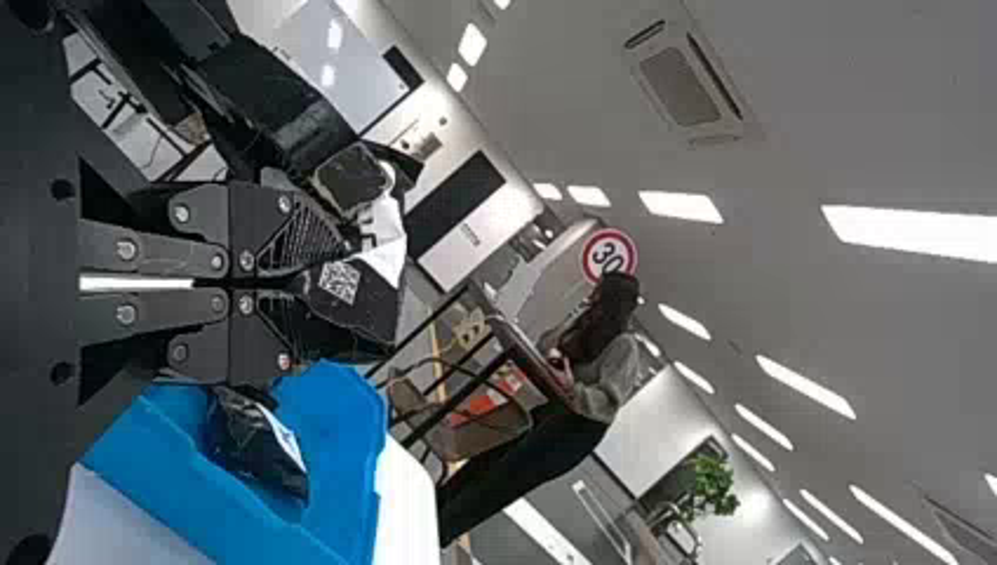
Prompt: Work out how far the blue bin is from the camera's viewpoint. (in mm)
Response: The camera is 354 mm from the blue bin.

Prompt: Please check if the black package's width goes beyond 30 mm. (Y/N)
Response: Y

Prompt: Give an estimate of the overall length of the black package. (in mm)
Response: close to 91 mm

Prompt: the depth at the black package? (in mm)
Response: Somewhere near 441 mm.

